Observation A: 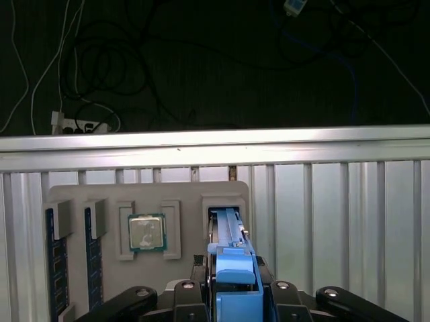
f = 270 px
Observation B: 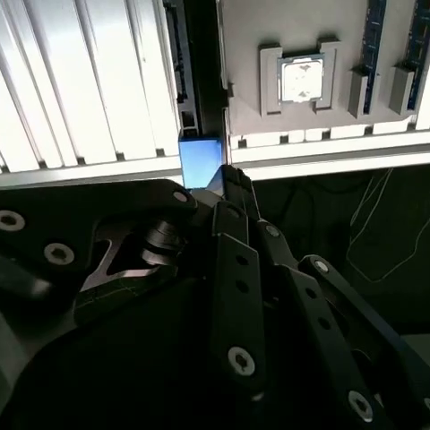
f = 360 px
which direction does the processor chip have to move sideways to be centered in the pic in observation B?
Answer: Left
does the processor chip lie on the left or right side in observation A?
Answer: Left
